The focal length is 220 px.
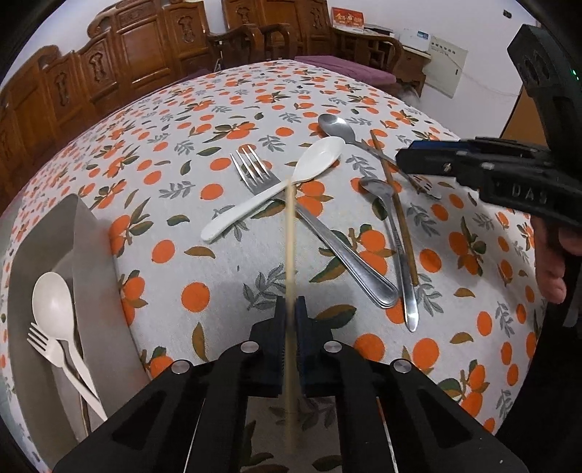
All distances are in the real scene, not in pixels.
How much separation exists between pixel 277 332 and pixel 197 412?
49mm

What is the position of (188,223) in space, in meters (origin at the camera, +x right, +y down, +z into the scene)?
(-0.082, -0.019, 0.167)

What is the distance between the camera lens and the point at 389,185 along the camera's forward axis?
0.19 m

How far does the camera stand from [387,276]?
145 mm

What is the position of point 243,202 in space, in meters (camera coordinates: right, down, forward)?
(-0.039, -0.037, 0.179)

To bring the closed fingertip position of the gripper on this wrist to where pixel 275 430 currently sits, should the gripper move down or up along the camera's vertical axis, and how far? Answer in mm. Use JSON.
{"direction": "down", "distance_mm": 67}

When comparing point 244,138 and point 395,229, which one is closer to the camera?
point 395,229

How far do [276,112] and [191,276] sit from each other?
0.813 feet

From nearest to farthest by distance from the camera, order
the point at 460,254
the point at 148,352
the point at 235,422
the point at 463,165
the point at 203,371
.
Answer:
the point at 235,422
the point at 203,371
the point at 463,165
the point at 148,352
the point at 460,254

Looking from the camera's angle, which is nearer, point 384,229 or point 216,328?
point 216,328

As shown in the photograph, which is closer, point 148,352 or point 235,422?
point 235,422

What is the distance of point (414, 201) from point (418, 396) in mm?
179

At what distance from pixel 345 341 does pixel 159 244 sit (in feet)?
0.50

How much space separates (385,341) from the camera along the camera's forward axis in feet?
0.40

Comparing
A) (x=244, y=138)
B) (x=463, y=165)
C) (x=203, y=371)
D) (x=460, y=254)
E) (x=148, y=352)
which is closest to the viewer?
(x=203, y=371)

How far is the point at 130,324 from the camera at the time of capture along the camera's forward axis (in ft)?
0.40

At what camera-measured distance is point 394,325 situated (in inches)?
4.98

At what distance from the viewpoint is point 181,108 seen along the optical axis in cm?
30.1

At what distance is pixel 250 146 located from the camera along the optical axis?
0.22 metres

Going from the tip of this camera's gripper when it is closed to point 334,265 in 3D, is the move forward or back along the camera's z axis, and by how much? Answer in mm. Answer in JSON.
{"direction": "forward", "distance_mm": 19}

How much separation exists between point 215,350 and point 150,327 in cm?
5.0

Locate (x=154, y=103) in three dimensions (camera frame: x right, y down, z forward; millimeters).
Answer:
(-298, -316, 344)

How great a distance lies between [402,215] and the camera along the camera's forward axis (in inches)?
6.85

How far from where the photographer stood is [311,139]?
23.1cm

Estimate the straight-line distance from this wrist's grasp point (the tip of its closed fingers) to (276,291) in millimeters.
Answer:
14

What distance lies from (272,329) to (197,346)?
60mm

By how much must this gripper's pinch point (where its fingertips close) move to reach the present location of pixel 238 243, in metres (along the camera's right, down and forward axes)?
(-0.037, -0.038, 0.027)
